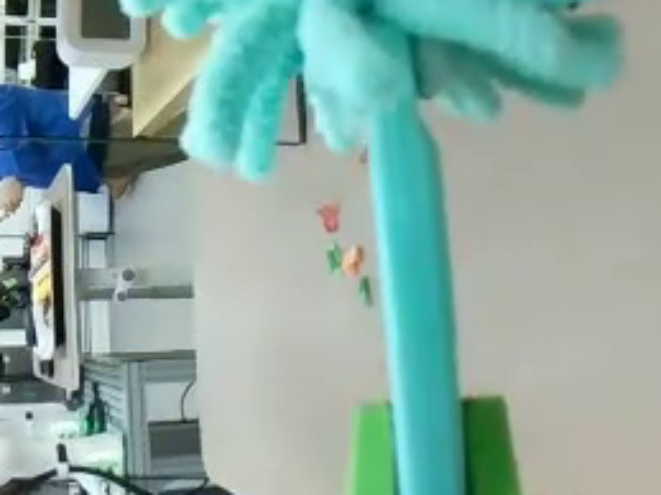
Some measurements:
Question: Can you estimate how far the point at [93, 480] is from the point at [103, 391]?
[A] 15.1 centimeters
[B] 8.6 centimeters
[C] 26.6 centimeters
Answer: C

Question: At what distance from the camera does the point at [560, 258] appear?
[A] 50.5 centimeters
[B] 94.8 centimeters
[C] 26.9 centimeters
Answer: A

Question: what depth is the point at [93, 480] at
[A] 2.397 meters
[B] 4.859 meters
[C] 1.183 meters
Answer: A

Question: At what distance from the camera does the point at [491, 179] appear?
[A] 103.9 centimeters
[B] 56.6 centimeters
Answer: B

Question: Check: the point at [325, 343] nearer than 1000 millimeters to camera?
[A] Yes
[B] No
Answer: A

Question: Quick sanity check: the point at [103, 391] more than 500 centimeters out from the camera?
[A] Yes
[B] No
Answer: B

